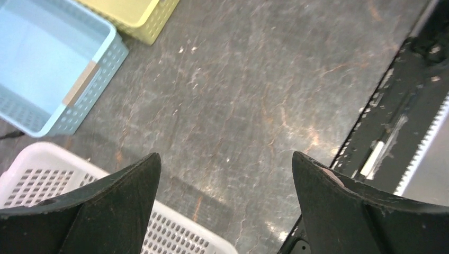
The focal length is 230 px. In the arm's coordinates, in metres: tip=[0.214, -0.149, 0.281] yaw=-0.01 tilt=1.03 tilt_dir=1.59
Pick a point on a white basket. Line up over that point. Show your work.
White basket: at (47, 172)
Spot straight below the gripper: (234, 159)
Offset right in the image ≈ -0.294 m
Offset up in the image ≈ -0.017 m
Image right, in the arm's axes = (cos(yaw), sin(yaw)) = (cos(-0.01), sin(-0.01)) = (1.000, -0.010)
Image up, in the arm's axes = (-sin(yaw), cos(yaw)) = (0.010, 1.000)
Move = offset right × image right + offset up × image up = -0.294 × (1.000, -0.010) + (-0.017) × (0.010, 1.000) = (-0.294, -0.014) m
New position = tip + move = (0.214, -0.149) + (-0.294, -0.014) = (-0.080, -0.163) m
Length of the move = √((-0.294)² + (-0.014)²) = 0.294 m
Lined up to begin with (within 0.02 m)? 0.294 ≥ 0.02, so no
